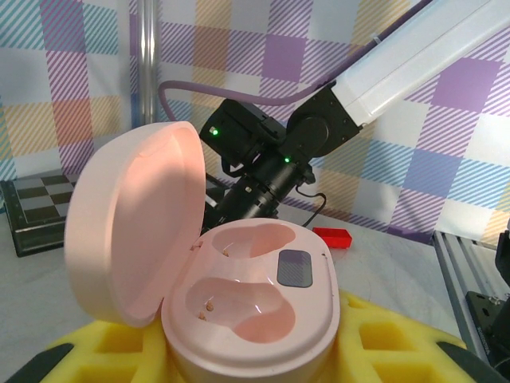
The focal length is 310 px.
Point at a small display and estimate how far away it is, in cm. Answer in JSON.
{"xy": [295, 262], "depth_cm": 8.0}
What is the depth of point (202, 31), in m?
0.715
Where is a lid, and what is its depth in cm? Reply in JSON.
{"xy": [133, 223], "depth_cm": 7.4}
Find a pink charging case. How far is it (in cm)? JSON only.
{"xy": [243, 294], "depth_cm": 7.2}
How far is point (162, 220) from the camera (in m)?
0.089
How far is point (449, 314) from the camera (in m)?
0.432
